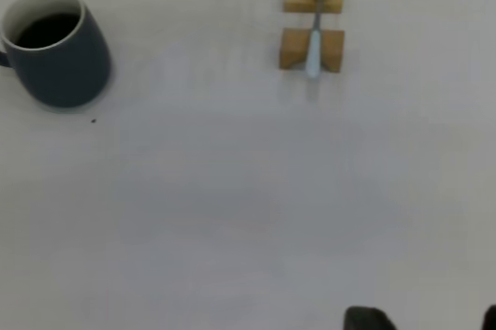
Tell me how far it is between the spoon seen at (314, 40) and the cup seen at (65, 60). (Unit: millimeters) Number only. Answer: 234
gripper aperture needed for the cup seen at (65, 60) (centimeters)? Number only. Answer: 9.0
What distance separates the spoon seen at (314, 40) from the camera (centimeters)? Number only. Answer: 54.1
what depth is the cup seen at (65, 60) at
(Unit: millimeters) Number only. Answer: 524
